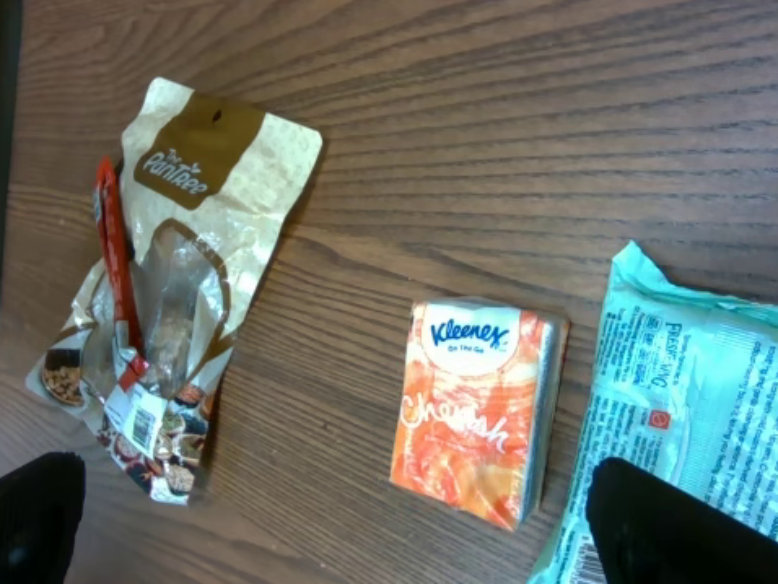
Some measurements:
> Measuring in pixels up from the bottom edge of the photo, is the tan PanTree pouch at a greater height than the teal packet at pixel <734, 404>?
yes
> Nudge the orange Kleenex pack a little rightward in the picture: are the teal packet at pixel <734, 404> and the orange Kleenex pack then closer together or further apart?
closer together
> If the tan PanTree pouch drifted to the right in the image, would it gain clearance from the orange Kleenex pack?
no
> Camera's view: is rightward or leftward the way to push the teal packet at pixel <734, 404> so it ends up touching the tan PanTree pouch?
leftward
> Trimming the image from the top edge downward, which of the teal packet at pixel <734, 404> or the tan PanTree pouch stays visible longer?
the teal packet
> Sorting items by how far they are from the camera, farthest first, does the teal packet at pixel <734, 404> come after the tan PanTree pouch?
yes
